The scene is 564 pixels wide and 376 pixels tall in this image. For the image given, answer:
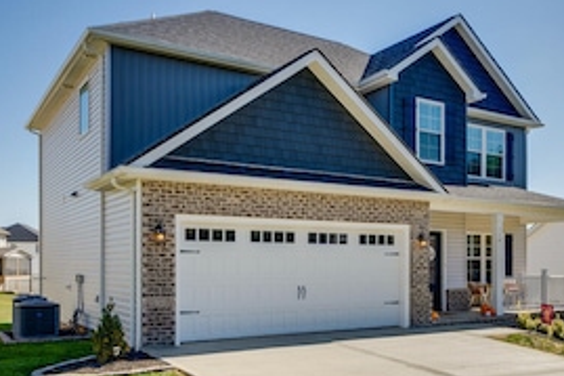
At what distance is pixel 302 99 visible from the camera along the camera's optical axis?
13.6 m

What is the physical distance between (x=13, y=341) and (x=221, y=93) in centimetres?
756

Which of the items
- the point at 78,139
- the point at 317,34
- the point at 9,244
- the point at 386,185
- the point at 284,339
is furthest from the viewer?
the point at 9,244

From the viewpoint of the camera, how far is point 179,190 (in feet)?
39.1

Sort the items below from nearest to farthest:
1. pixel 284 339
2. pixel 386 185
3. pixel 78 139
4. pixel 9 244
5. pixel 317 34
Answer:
pixel 284 339 < pixel 386 185 < pixel 78 139 < pixel 317 34 < pixel 9 244

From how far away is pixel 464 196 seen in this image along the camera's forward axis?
15036mm

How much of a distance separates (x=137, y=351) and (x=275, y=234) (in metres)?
3.69

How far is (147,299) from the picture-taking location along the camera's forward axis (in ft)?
37.8

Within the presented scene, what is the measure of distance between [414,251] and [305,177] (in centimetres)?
338

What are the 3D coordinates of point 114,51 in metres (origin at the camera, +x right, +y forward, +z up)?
(-3.57, 14.60, 2.95)

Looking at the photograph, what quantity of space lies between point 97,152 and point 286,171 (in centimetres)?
468

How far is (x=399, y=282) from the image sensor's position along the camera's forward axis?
13867mm

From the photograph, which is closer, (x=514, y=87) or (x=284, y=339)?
(x=284, y=339)

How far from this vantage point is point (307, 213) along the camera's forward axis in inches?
510

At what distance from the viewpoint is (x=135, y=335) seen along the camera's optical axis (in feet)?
37.8

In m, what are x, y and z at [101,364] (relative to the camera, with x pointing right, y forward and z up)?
(-2.90, 10.05, -2.96)

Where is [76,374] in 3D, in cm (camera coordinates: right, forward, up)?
(-304, 926, -288)

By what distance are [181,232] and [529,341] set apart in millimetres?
7610

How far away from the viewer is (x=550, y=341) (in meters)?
11.6

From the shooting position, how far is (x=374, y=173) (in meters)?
14.1

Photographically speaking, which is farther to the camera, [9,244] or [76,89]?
[9,244]

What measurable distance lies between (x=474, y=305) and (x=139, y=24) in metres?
12.0

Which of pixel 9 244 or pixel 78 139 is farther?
pixel 9 244
